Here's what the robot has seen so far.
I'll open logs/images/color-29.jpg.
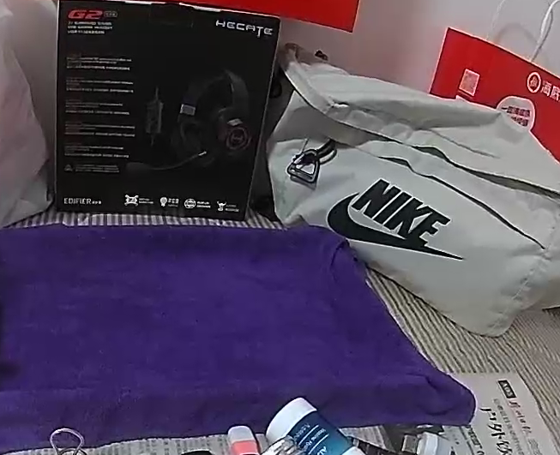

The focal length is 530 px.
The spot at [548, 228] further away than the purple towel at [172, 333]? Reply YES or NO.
YES.
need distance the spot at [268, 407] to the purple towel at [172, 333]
I'd say 10.9 centimeters.
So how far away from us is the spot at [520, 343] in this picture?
Roughly 54.3 centimeters from the viewpoint.
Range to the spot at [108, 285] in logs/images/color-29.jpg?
43.0 centimeters.
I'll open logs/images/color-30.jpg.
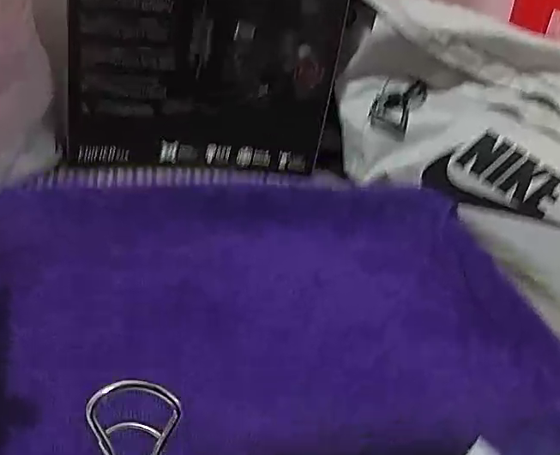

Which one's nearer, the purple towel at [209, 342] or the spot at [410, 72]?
The purple towel at [209, 342] is nearer the lens.
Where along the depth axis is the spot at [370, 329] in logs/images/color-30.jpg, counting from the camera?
That's 30.1 centimeters.
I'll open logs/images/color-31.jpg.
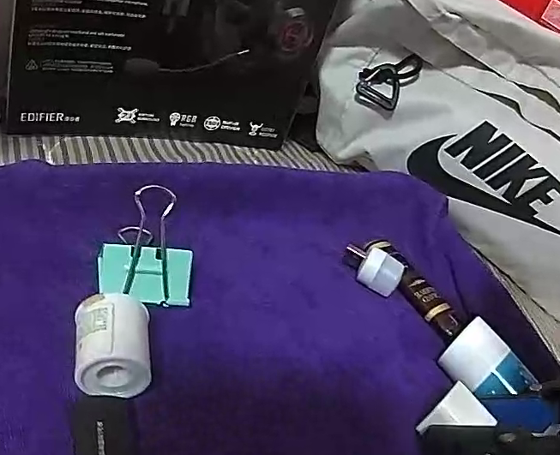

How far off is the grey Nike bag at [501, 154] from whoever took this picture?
Maybe 38.2 centimeters.
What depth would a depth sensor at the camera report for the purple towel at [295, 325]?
Its depth is about 26.2 centimeters.
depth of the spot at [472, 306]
32.9 centimeters or so.
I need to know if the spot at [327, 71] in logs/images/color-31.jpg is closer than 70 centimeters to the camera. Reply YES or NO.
YES.
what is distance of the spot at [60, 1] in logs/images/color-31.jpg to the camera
The spot at [60, 1] in logs/images/color-31.jpg sits about 28.2 centimeters away.
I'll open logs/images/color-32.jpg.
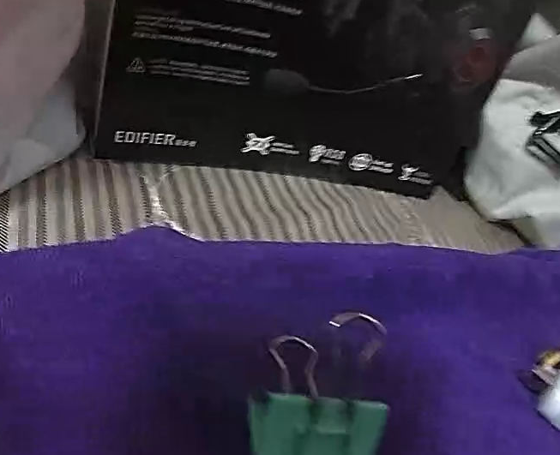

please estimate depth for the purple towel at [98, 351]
Somewhere near 14.7 centimeters.
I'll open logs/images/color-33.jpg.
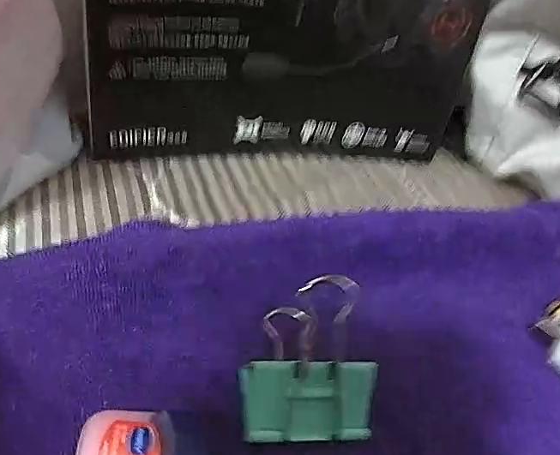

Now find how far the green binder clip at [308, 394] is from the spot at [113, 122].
Straight line: 16.6 centimeters.
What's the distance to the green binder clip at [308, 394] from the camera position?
About 16.1 centimeters from the camera.
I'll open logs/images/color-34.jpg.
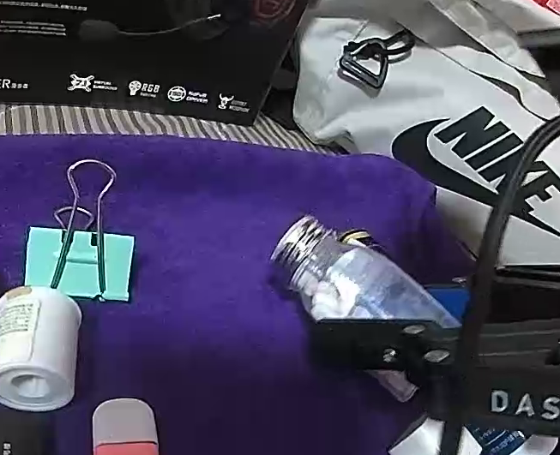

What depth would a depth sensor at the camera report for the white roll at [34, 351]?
Maybe 13.9 centimeters.
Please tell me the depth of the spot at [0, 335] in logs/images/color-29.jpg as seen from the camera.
Its depth is about 34.6 centimeters.
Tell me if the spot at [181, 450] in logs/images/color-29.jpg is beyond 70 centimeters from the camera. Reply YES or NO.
NO.
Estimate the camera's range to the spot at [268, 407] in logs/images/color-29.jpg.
32.4 centimeters from the camera.
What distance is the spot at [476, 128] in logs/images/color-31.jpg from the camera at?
38.5 centimeters.
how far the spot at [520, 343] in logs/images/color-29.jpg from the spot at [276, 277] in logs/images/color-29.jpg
Roughly 29.0 centimeters.
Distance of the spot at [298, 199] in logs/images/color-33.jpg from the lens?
Its depth is about 27.5 centimeters.
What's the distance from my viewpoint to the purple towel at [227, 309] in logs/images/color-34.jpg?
22.6 centimeters.
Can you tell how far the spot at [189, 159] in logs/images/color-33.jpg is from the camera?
I'd say 28.1 centimeters.
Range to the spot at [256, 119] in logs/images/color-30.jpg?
It's 43.5 centimeters away.
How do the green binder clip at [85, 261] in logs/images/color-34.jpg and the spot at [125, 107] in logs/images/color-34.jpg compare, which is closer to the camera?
The green binder clip at [85, 261] in logs/images/color-34.jpg, by the look of it.
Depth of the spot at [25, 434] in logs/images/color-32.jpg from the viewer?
Approximately 12.2 centimeters.
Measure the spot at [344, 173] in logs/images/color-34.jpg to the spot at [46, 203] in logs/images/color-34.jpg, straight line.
Somewhere around 17.3 centimeters.
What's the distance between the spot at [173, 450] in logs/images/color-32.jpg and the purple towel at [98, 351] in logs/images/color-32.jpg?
3.8 centimeters
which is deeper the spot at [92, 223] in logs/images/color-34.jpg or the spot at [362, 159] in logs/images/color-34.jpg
the spot at [362, 159] in logs/images/color-34.jpg
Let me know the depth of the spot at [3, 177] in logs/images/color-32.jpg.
Around 20.0 centimeters.
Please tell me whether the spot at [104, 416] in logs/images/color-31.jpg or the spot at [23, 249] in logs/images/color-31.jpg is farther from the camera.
The spot at [23, 249] in logs/images/color-31.jpg sits farther back.
